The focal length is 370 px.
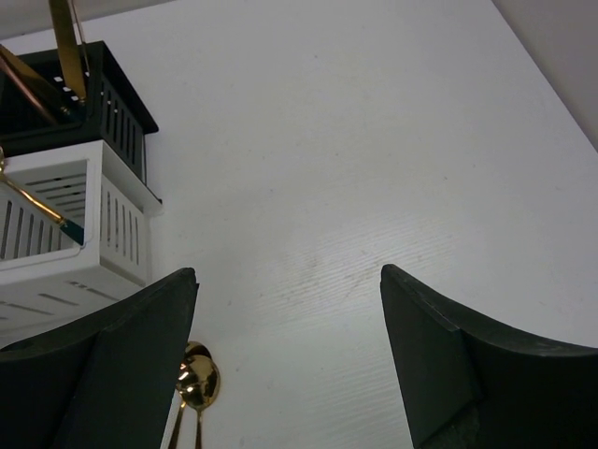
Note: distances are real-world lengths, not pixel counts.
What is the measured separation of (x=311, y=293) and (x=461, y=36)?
39.6cm

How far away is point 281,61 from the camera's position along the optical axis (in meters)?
0.48

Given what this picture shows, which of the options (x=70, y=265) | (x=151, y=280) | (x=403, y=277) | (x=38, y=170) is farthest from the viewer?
(x=151, y=280)

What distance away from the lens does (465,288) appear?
363 millimetres

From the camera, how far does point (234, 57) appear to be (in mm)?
488

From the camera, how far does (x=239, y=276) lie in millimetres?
377

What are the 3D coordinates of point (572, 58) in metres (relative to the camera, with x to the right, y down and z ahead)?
(0.313, -0.194, 0.421)

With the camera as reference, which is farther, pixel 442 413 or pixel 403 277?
pixel 403 277

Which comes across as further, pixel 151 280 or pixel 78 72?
pixel 151 280

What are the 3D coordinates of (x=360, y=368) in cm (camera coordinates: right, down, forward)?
(5.5, 13.0, 34.1)

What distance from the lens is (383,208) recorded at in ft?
1.31

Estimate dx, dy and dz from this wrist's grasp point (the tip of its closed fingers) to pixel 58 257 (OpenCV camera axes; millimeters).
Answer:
(-162, 2, 103)

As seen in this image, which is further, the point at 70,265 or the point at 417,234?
the point at 417,234

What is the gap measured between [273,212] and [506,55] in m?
0.37

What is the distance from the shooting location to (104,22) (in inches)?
20.65

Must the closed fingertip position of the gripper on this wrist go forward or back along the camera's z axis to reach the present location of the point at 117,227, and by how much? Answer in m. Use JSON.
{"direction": "forward", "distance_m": 0.155}

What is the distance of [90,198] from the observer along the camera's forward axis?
26.9 centimetres

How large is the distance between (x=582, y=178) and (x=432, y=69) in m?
0.21

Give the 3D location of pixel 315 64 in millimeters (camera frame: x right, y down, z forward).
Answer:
(19, -211, 477)

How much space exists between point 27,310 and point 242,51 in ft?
1.27

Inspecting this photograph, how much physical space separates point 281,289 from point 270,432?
5.05 inches

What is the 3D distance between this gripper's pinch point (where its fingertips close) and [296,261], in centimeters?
23.2

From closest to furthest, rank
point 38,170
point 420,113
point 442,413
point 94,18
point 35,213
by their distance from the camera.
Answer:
point 442,413, point 38,170, point 35,213, point 420,113, point 94,18

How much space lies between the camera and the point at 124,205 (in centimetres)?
33.1

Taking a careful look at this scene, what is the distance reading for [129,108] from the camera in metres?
0.39

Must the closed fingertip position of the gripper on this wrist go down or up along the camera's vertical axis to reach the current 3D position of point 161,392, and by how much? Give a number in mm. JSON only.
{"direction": "down", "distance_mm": 31}

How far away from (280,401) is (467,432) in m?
0.29
